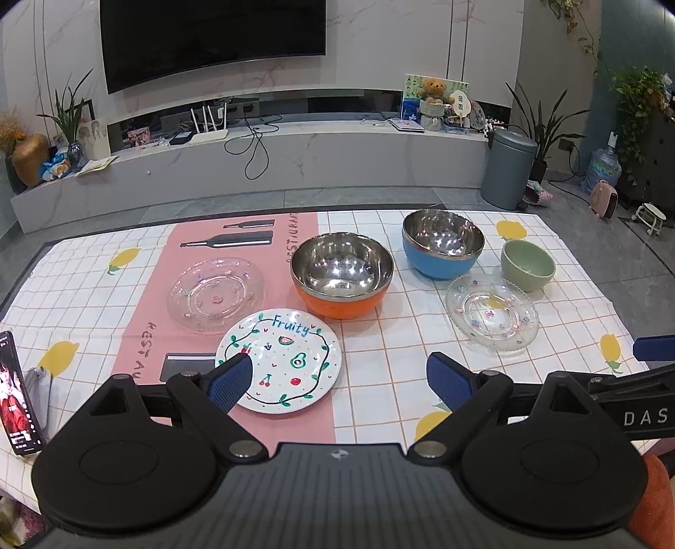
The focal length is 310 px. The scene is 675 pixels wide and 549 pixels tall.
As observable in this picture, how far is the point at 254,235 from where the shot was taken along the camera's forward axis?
1.825 ft

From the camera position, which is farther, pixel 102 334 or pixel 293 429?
pixel 102 334

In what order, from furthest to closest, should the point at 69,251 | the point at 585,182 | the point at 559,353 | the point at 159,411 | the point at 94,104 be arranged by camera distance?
the point at 585,182 > the point at 94,104 > the point at 69,251 > the point at 559,353 > the point at 159,411

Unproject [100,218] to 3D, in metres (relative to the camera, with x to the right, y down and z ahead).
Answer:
(-1.422, -0.375, 1.464)

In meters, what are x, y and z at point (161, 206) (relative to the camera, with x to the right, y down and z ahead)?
(-0.975, -0.416, 1.512)

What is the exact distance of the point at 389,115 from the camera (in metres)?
1.64

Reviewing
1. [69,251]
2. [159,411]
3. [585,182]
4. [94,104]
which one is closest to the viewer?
[159,411]

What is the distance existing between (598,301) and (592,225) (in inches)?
61.68

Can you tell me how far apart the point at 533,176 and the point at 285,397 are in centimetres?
197.9

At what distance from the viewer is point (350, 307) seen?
1.198 ft

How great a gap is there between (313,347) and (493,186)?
1541 millimetres

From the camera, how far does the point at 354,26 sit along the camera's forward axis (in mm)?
1229

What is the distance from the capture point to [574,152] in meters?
1.76

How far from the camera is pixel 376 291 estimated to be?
0.36 metres

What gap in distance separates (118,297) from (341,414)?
409 mm

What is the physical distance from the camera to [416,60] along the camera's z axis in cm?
137.7

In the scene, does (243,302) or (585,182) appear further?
(585,182)

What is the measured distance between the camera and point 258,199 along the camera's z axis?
1522mm

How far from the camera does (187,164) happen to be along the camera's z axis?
139.9 centimetres

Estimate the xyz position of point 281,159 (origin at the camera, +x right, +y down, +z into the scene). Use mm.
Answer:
(-282, -605, 1470)

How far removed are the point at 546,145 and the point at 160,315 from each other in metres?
2.14

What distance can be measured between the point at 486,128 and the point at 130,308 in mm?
1906

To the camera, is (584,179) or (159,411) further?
(584,179)
